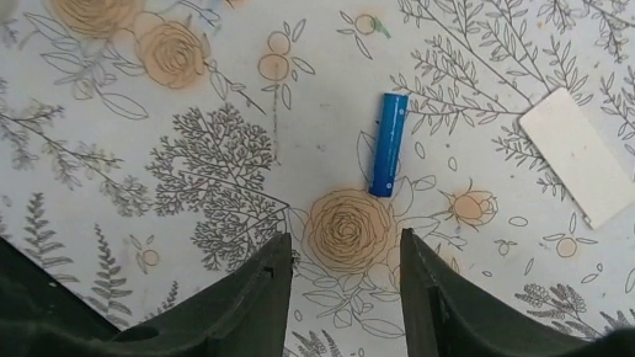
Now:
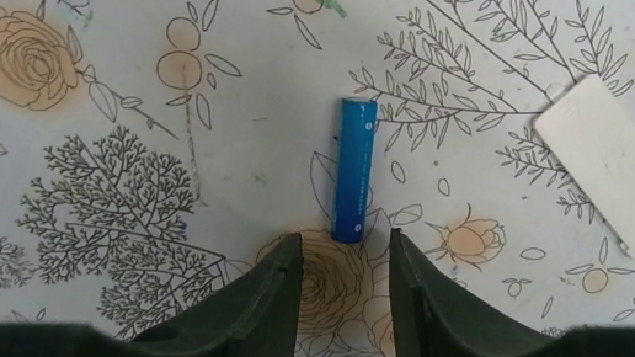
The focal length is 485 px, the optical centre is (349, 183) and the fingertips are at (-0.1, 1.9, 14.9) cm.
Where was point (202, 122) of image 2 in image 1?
[284, 104]
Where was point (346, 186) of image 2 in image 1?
[382, 156]
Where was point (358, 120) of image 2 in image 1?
[394, 109]
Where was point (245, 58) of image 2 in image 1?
[319, 62]
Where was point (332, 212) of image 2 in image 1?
[370, 175]
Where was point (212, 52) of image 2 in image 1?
[297, 56]
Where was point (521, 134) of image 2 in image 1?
[510, 128]
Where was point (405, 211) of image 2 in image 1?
[423, 180]
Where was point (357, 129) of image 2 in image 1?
[393, 115]
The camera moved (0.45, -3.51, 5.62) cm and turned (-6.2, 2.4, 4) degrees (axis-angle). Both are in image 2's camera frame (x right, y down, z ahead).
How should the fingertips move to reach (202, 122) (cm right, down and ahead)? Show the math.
Match in image 1: (284, 104)
Lens distortion: small
Corrected for the turn = (284, 104) rotated by (6.2, -2.4, -4) degrees = (254, 54)
Disparity in y = 54 - 122 = -68 px
Pixels from centre = 54 - 183 = -129 px
Depth = (focal length * move down - pixels from centre * move ahead) / disparity = (485 * (-3.51) - (-129) * 5.62) / (-68) = (-1702.35 - (-724.98)) / (-68) = -977.37 / (-68) = 14.4 cm
Right of the camera = (x - centre x) * depth / focal length = (202 - 349) * 14.4 / 485 = -4.4 cm
Down from the camera = (y - centre y) * depth / focal length = (122 - 183) * 14.4 / 485 = -1.8 cm
Offset = (right, down, depth) - fingertips = (-4.4, -1.8, 14.4) - (-0.1, 1.9, 14.9) = (-4.3, -3.7, -0.5) cm
If I closed now, would that point be between the fingertips? no
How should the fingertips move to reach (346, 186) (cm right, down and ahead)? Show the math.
Match in image 1: (382, 156)
Lens distortion: small
Corrected for the turn = (382, 156) rotated by (6.2, -2.4, -4) degrees = (358, 101)
Disparity in y = 101 - 186 = -85 px
Pixels from centre = 101 - 183 = -82 px
Depth = (focal length * move down - pixels from centre * move ahead) / disparity = (485 * (-3.51) - (-82) * 5.62) / (-85) = (-1702.35 - (-460.84)) / (-85) = -1241.51 / (-85) = 14.6 cm
Right of the camera = (x - centre x) * depth / focal length = (346 - 349) * 14.6 / 485 = -0.1 cm
Down from the camera = (y - centre y) * depth / focal length = (186 - 183) * 14.6 / 485 = 0.1 cm
Offset = (right, down, depth) - fingertips = (-0.1, 0.1, 14.6) - (-0.1, 1.9, 14.9) = (0.0, -1.8, -0.3) cm
If I closed now, would that point be between the fingertips? maybe
